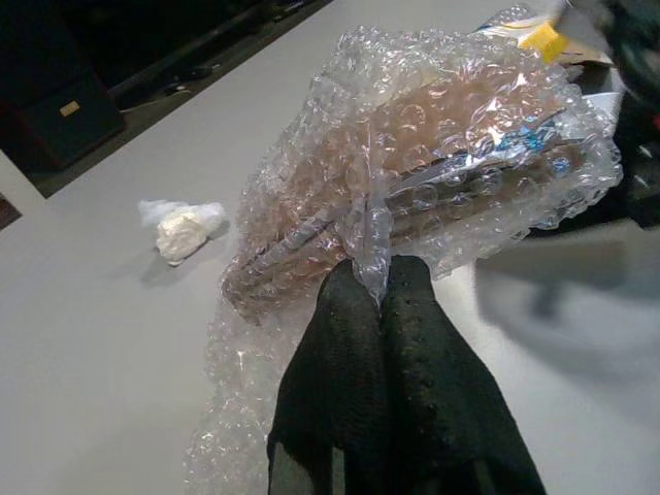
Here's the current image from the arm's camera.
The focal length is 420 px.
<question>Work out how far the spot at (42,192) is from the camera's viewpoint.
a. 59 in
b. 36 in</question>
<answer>b. 36 in</answer>
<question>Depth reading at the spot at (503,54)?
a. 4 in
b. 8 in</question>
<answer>a. 4 in</answer>
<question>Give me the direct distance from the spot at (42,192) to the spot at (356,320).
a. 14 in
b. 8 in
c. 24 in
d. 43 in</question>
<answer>d. 43 in</answer>
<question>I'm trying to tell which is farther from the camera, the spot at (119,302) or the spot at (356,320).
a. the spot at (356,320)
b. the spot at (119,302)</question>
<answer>b. the spot at (119,302)</answer>
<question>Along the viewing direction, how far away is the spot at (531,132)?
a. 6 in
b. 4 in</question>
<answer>b. 4 in</answer>
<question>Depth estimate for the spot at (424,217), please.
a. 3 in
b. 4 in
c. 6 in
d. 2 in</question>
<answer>b. 4 in</answer>
